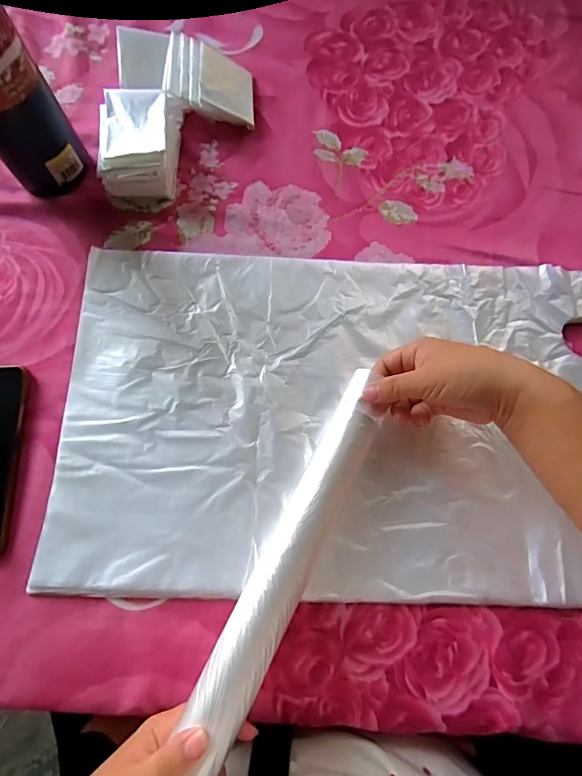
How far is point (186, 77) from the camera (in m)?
0.421
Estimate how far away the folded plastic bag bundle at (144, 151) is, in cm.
42.3
